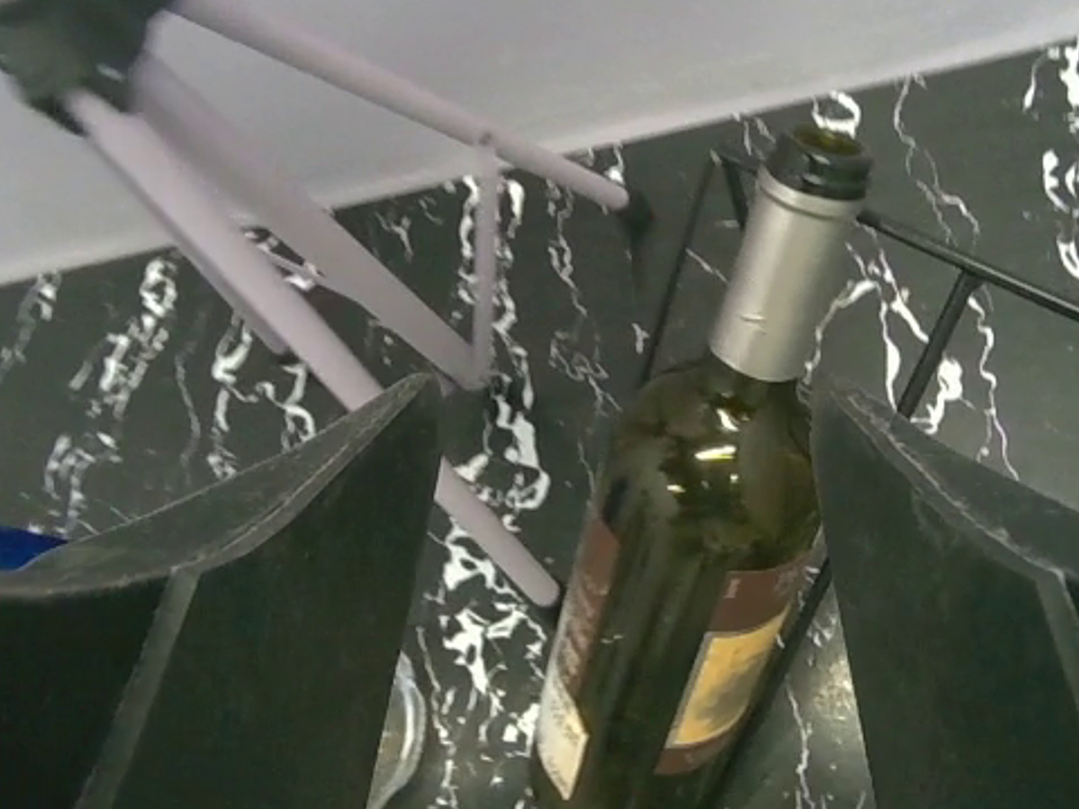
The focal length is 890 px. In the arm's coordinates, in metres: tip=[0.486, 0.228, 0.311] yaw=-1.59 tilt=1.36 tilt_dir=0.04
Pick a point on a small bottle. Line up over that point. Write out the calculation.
Small bottle: pixel (704, 520)
Spot straight below the gripper: (745, 549)
Error right in the picture ≈ -0.010 m
Error up in the picture ≈ 0.008 m
Picture right, in the arm's axes = (cos(yaw), sin(yaw)) = (cos(-1.59), sin(-1.59)) = (-0.019, -1.000)
Picture up, in the arm's axes = (-sin(yaw), cos(yaw)) = (1.000, -0.019)
Move = error right × picture right + error up × picture up = -0.010 × (-0.019, -1.000) + 0.008 × (1.000, -0.019) = (0.008, 0.010) m
Goal = tip + move = (0.486, 0.228) + (0.008, 0.010) = (0.494, 0.238) m
Distance to move = √(0.008² + 0.010²) = 0.013 m
Lined up to begin with (within 0.02 m)? 0.013 < 0.02, so yes
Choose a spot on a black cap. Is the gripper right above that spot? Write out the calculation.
Black cap: pixel (823, 162)
Spot straight below the gripper: (745, 549)
Error right in the picture ≈ 0.037 m
Error up in the picture ≈ 0.078 m
Picture right, in the arm's axes = (cos(yaw), sin(yaw)) = (cos(-1.59), sin(-1.59)) = (-0.019, -1.000)
Picture up, in the arm's axes = (-sin(yaw), cos(yaw)) = (1.000, -0.019)
Move = error right × picture right + error up × picture up = 0.037 × (-0.019, -1.000) + 0.078 × (1.000, -0.019) = (0.077, -0.038) m
Goal = tip + move = (0.486, 0.228) + (0.077, -0.038) = (0.563, 0.190) m
Distance to move = √(0.077² + (-0.038)²) = 0.086 m
Lined up (within 0.02 m)? 0.086 ≥ 0.02, so no
